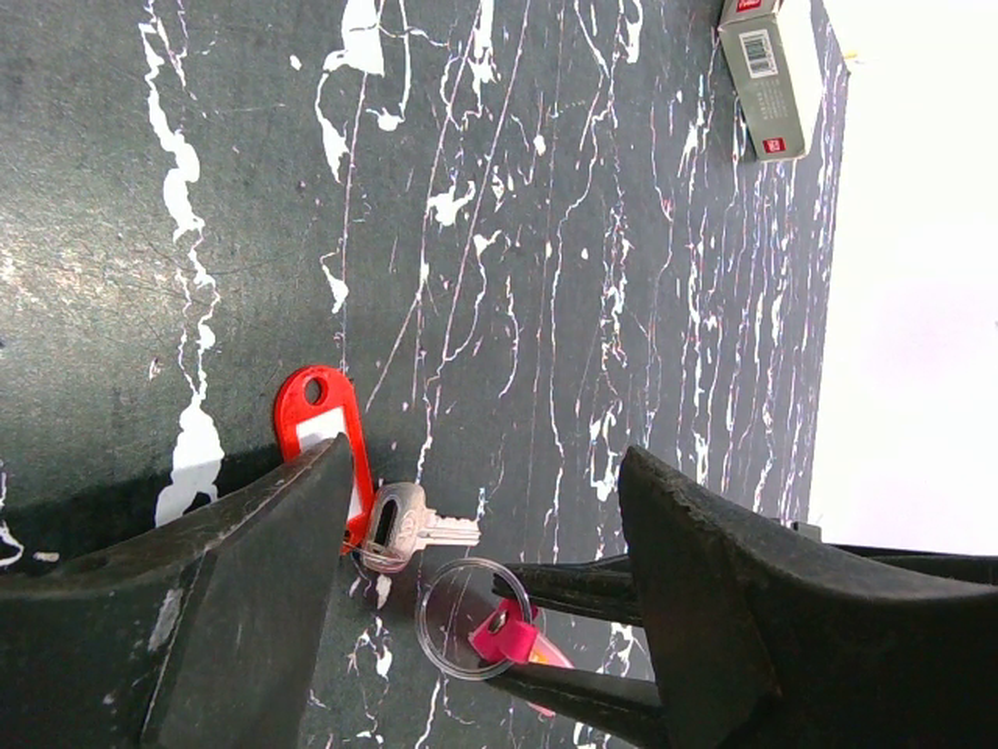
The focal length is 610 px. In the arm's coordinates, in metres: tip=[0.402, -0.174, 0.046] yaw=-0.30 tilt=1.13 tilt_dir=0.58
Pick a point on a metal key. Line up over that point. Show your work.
Metal key: pixel (403, 526)
Spot straight below the gripper: (391, 440)
Gap right in the image ~ -0.003 m
Gap up in the image ~ -0.022 m
Image right, in the arm's axes = (cos(yaw), sin(yaw)) = (cos(-0.30), sin(-0.30)) = (0.955, -0.296)
Image up, in the arm's axes = (-sin(yaw), cos(yaw)) = (0.296, 0.955)
Move = gap right * image right + gap up * image up = -0.003 * (0.955, -0.296) + (-0.022) * (0.296, 0.955) = (-0.009, -0.020) m
New position = tip + move = (0.402, -0.174) + (-0.009, -0.020) = (0.393, -0.194) m
Length of the move = sqrt((-0.009)**2 + (-0.020)**2) = 0.022 m
Already lined up (within 0.02 m)? 0.022 >= 0.02, so no
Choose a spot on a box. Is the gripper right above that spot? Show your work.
Box: pixel (767, 35)
Spot straight below the gripper: (391, 440)
Gap right in the image ~ 0.255 m
Gap up in the image ~ 0.189 m
Image right, in the arm's axes = (cos(yaw), sin(yaw)) = (cos(-0.30), sin(-0.30)) = (0.955, -0.296)
Image up, in the arm's axes = (-sin(yaw), cos(yaw)) = (0.296, 0.955)
Move = gap right * image right + gap up * image up = 0.255 * (0.955, -0.296) + 0.189 * (0.296, 0.955) = (0.299, 0.105) m
New position = tip + move = (0.402, -0.174) + (0.299, 0.105) = (0.701, -0.069) m
Length of the move = sqrt(0.299**2 + 0.105**2) = 0.317 m
Lined up (within 0.02 m)? 0.317 >= 0.02, so no
